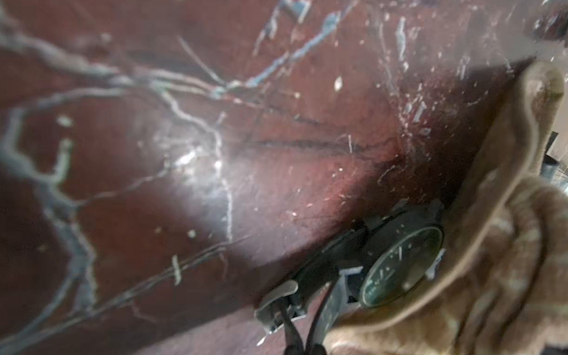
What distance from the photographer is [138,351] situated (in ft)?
0.274

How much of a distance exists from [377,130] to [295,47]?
0.044 meters

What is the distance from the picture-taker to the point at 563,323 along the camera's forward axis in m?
0.080

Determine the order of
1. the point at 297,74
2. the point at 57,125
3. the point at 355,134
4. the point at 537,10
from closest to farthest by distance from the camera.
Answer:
1. the point at 57,125
2. the point at 297,74
3. the point at 355,134
4. the point at 537,10

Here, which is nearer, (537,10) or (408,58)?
(408,58)

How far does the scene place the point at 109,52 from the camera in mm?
49

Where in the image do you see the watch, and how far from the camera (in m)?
(370, 274), 0.103 m

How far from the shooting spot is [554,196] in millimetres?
97

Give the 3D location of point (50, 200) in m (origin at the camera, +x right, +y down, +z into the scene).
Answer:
(-0.038, 0.004, 0.054)

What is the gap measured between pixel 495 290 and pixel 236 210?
84 mm

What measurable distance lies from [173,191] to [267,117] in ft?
0.082

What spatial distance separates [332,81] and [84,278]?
0.067m

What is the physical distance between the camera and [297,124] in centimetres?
7.7

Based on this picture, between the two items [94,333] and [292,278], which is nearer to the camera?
[94,333]

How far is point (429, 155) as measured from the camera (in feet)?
0.421

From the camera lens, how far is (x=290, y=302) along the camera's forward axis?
0.106 m

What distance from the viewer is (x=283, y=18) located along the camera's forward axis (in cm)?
6.2

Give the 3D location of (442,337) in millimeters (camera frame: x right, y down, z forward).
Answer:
(55, 52, 104)

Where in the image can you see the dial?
[402, 266]
